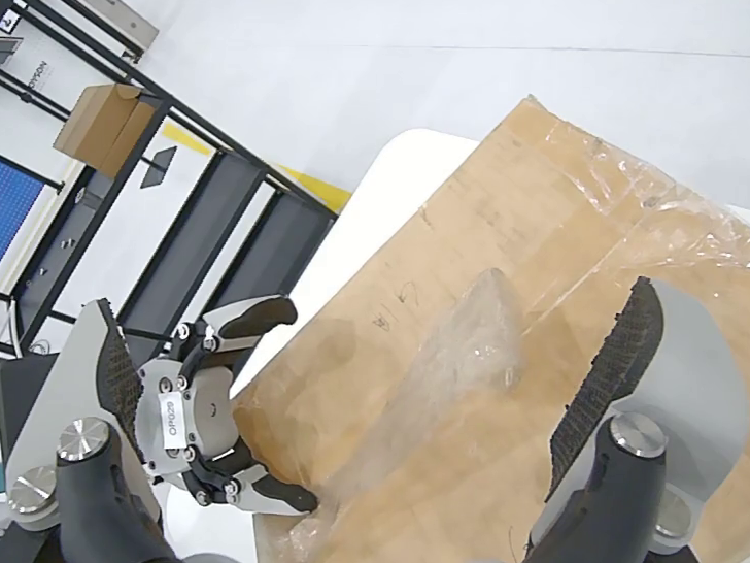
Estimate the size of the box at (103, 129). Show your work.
True size ≈ 21.2 cm
Endpoints: (85, 163), (129, 86)
Apparent size = √((129 − 85)² + (163 − 86)²) = 89 px
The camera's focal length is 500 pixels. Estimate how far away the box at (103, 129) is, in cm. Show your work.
Distance = focal length × true size / apparent size = 500 × 21.2 / 89 = 119.1 cm
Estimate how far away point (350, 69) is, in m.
1.926
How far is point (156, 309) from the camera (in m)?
1.465
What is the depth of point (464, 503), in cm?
23.0
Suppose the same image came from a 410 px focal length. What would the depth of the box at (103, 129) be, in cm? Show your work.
Distance = focal length × true size / apparent size = 410 × 21.2 / 89 = 97.7 cm
